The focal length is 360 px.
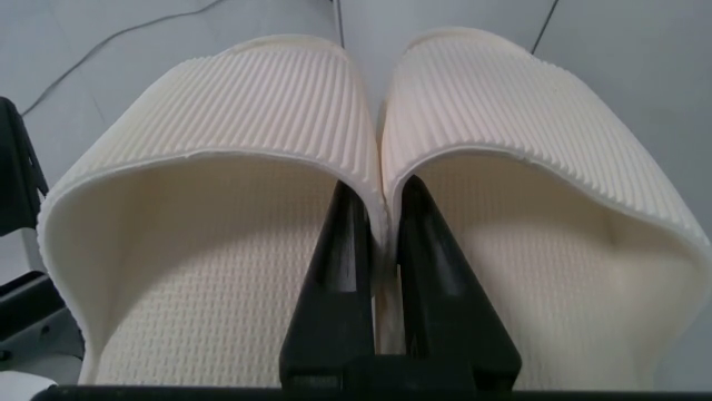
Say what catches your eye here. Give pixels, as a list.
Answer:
- white slippers (223, 201)

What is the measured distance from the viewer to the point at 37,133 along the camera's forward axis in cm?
82.2
